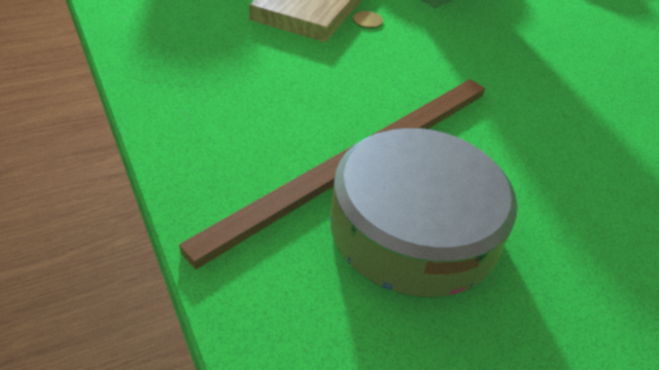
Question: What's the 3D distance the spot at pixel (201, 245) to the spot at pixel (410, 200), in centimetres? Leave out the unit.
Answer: 9.7

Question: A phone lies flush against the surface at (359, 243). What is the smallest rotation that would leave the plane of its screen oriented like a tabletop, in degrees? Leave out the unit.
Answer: 90

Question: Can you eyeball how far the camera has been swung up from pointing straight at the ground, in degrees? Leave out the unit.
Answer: 45

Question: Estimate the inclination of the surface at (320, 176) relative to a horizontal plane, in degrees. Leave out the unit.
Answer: 0

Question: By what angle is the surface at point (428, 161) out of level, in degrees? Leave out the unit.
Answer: 0

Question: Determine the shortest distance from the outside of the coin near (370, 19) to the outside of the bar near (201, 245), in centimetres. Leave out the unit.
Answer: 8.9

